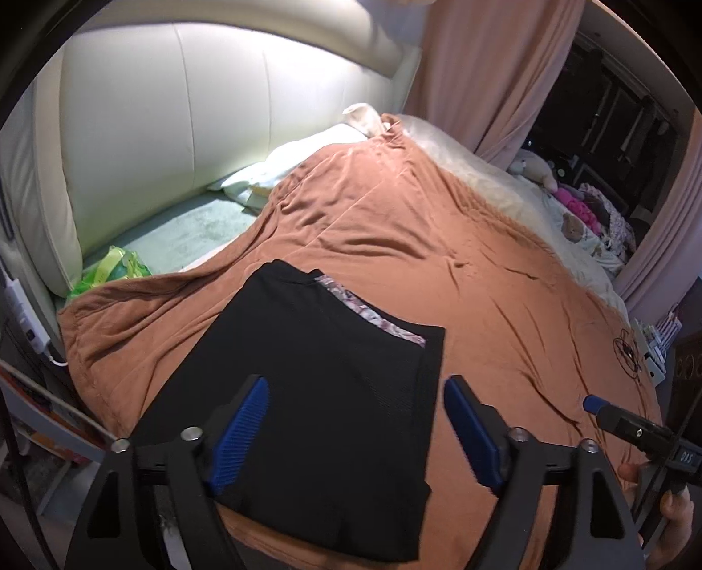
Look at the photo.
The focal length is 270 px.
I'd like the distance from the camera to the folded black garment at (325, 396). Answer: ~270 mm
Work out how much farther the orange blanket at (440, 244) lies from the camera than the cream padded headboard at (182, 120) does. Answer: ~324 mm
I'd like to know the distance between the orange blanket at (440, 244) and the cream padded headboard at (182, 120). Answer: ~627 mm
